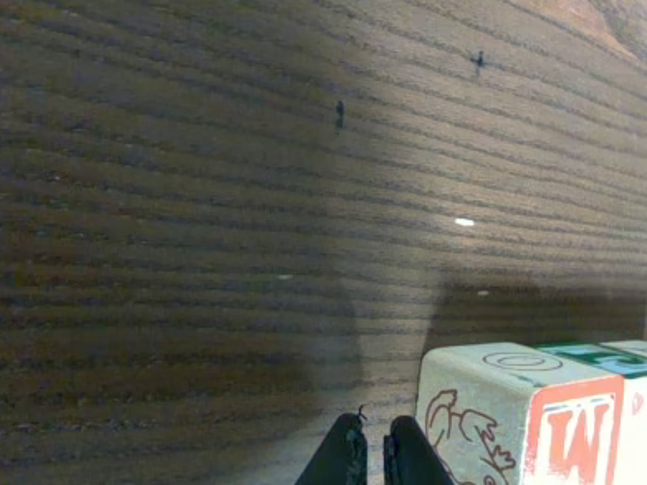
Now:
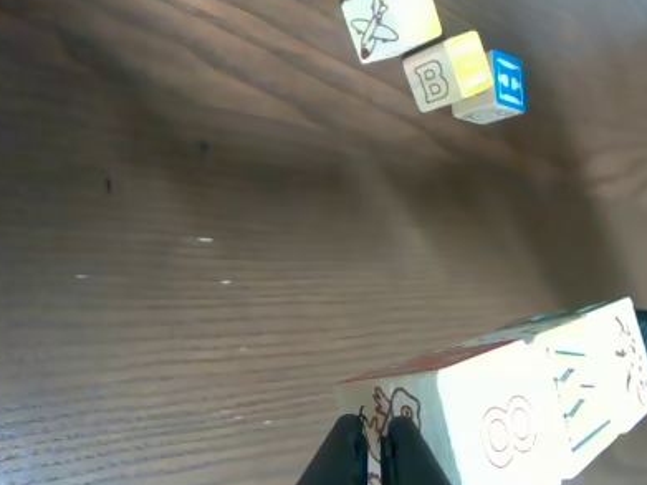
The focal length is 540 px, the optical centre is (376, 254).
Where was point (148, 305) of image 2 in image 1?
[377, 317]
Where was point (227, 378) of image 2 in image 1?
hidden
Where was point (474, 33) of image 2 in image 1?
out of view
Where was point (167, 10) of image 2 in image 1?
out of view
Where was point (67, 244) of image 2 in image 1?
[274, 208]
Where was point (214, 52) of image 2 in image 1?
out of view
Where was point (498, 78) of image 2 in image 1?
out of view
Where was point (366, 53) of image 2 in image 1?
out of view
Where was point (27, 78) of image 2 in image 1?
out of view
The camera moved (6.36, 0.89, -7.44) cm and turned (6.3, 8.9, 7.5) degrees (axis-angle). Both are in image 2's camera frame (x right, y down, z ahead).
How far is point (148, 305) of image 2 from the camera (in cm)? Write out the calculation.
Match in image 1: (377, 317)
Lens distortion: small
Corrected for the turn = (377, 317) rotated by (-6.3, -8.9, -7.5) degrees = (304, 384)
Shift in x = 304 - 148 = 156 px
Pixels from centre = 304 - 376 = -72 px
Depth = (focal length * move right - pixels from centre * move ahead) / shift = (540 * 6.36 - (-72) * (-7.44)) / 156 = (3434.4 - 535.68) / 156 = 2898.72 / 156 = 18.6 cm
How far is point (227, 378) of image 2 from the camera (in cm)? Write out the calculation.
Match in image 1: hidden, so can't triangulate
Depth ~ 20.2 cm
